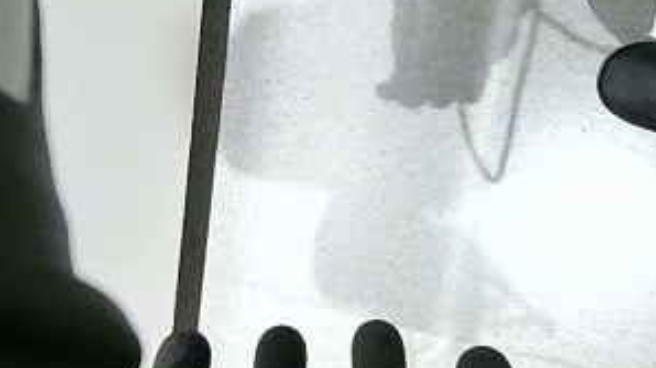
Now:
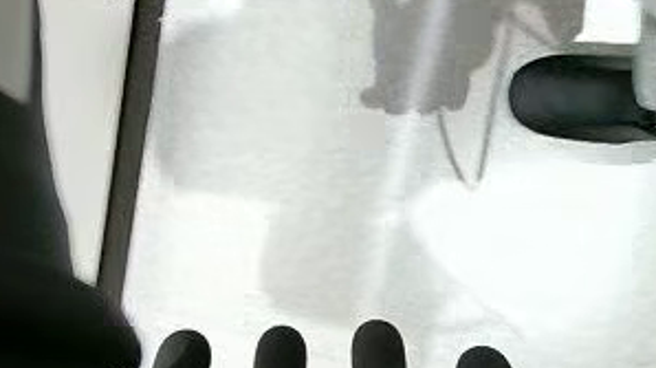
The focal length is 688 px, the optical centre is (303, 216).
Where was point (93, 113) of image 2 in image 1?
[172, 89]
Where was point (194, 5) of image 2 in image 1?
out of view
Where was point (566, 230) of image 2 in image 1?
out of view
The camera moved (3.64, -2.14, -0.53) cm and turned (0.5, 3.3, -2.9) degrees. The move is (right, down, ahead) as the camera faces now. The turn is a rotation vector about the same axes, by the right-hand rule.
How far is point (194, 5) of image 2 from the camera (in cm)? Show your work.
In image 1: out of view, so can't triangulate
Depth by eye ≈ 62.7 cm
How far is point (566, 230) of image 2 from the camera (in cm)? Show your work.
In image 1: out of view, so can't triangulate
Depth by eye ≈ 57.4 cm
